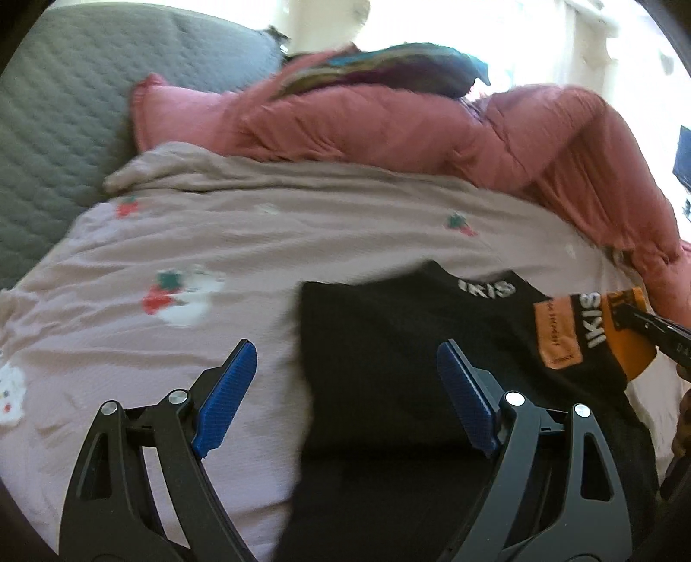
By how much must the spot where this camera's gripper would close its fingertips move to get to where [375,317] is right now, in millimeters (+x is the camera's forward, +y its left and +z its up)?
(101, -27, -2)

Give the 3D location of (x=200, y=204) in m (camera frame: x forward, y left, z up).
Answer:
(0.377, 0.236, 0.116)

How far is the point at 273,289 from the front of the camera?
26.6cm

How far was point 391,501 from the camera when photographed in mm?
119

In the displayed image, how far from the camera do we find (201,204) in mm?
378

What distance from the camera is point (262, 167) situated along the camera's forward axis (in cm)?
44.4

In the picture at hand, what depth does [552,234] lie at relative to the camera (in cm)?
43.9

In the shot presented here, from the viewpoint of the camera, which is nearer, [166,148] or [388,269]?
[388,269]

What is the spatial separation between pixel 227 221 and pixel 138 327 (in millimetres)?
191

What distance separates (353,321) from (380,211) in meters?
0.233

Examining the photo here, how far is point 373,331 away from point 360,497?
0.432 feet

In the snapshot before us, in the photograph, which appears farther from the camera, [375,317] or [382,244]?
[382,244]

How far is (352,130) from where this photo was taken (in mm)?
426

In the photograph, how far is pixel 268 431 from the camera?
0.522 ft

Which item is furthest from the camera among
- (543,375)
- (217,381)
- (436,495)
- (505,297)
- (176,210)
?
(176,210)

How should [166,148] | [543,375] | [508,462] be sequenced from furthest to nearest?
1. [166,148]
2. [543,375]
3. [508,462]

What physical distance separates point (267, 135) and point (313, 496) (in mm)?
506

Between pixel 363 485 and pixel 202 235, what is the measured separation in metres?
0.323

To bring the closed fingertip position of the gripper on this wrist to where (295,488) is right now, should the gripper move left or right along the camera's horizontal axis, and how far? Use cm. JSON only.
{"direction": "left", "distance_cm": 3.0}

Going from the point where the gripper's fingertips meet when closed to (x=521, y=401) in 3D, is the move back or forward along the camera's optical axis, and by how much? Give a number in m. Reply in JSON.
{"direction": "back", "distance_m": 0.067}

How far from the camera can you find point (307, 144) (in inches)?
16.84

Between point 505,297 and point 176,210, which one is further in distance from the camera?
point 176,210

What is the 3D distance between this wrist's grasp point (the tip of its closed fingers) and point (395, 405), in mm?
70

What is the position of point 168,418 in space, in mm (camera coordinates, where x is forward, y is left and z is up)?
(57, 52, -42)

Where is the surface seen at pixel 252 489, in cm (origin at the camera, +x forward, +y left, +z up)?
(12.0, 5.8, -13.5)

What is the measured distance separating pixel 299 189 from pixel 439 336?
13.39 inches

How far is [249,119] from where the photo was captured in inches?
16.34
